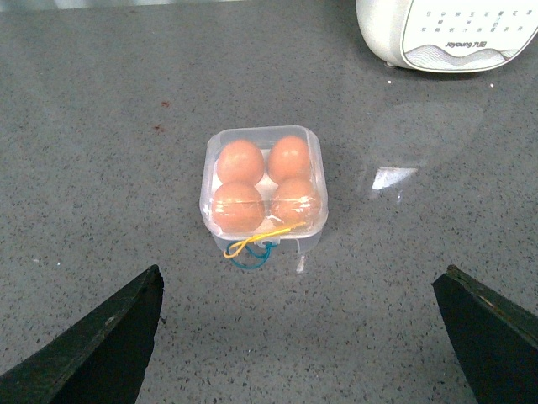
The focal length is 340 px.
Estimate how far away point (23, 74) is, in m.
0.478
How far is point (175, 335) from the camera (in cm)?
25.1
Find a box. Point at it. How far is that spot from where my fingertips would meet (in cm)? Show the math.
Where the fingertips would meet: at (297, 278), depth ≈ 10.2 cm
Box: at (301, 215), depth ≈ 25.5 cm
Ahead = object depth − fingertip depth = 25.5 − 10.2 = 15.3 cm
Right of the fingertips ≈ 1.6 cm
Down from the fingertips ≈ -1.6 cm
Straight-line distance = √(ahead² + right² + down²) = √(15.3² + 1.6² + (-1.6)²) = 15.5 cm
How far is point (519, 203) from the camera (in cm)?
31.6
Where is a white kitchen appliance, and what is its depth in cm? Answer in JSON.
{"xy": [430, 35], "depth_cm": 38.3}
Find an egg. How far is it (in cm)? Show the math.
Location: (239, 163)
Opposite edges: (217, 160), (264, 163)
Size in pixels = √((264 − 217)² + (163 − 160)²) = 47 px
True size ≈ 3.9 cm
Depth = focal length × true size / size in pixels = 340 × 3.9 / 47 = 28.2 cm
